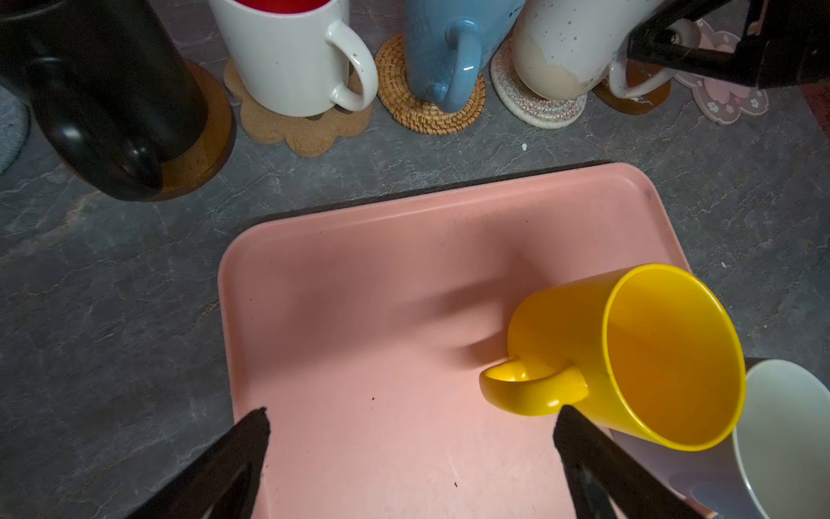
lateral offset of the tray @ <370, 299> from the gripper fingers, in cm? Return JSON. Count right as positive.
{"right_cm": -2.9}

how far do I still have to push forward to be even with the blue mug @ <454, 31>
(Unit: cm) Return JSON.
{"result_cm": 15.9}

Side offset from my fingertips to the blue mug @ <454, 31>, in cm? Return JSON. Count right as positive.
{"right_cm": 2.9}

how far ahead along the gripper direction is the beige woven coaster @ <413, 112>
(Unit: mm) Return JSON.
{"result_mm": 224}

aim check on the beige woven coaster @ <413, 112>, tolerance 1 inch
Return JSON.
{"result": false}

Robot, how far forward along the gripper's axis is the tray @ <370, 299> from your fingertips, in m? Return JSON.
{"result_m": 0.119}

